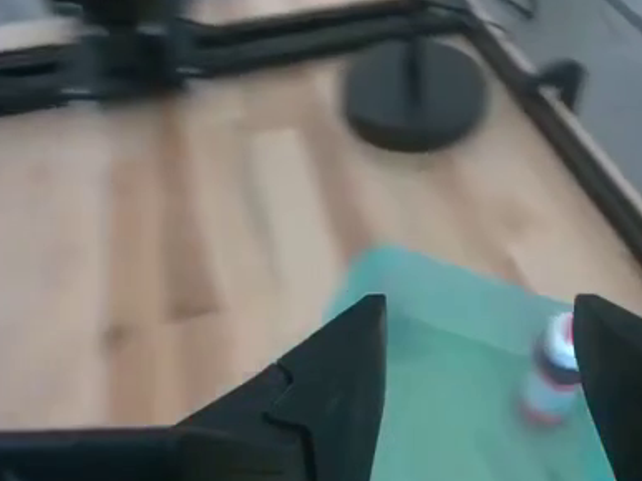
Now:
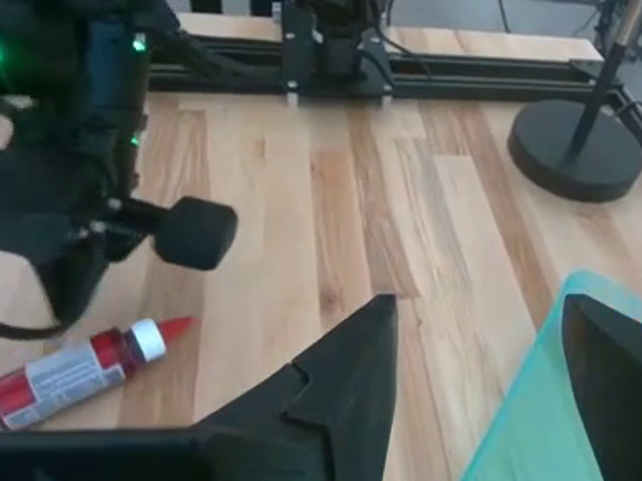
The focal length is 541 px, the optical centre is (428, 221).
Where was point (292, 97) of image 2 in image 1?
[84, 105]
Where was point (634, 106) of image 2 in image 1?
[484, 28]
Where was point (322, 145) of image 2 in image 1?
[122, 154]
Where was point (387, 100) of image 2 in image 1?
[194, 84]
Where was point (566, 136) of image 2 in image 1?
[399, 83]
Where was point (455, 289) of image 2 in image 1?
[267, 290]
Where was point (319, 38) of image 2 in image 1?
[101, 30]
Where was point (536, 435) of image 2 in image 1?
hidden
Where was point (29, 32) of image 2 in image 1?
moved
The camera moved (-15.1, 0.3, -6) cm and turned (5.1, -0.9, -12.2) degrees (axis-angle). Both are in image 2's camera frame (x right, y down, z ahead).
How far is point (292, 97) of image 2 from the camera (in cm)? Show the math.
In image 1: (84, 105)
Lens distortion: small
Corrected for the turn = (84, 105) rotated by (-5.1, 0.9, 12.2) degrees = (129, 88)
Shift in x = 129 − 292 = -163 px
Pixels from centre = 129 − 428 = -299 px
Depth = (focal length × move right − pixels from centre × move ahead) ÷ shift = (541 × (-15.1) − (-299) × (-6)) ÷ (-163) = (-8169.1 − 1794) ÷ (-163) = -9963.1 ÷ (-163) = 61.1 cm
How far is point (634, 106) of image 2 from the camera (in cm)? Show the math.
In image 1: (484, 28)
Lens distortion: small
Corrected for the turn = (484, 28) rotated by (-5.1, 0.9, 12.2) degrees = (525, 97)
Shift in x = 525 − 634 = -109 px
Pixels from centre = 525 − 428 = 97 px
Depth = (focal length × move right − pixels from centre × move ahead) ÷ shift = (541 × (-15.1) − 97 × (-6)) ÷ (-109) = (-8169.1 − (-582)) ÷ (-109) = -7587.1 ÷ (-109) = 69.6 cm
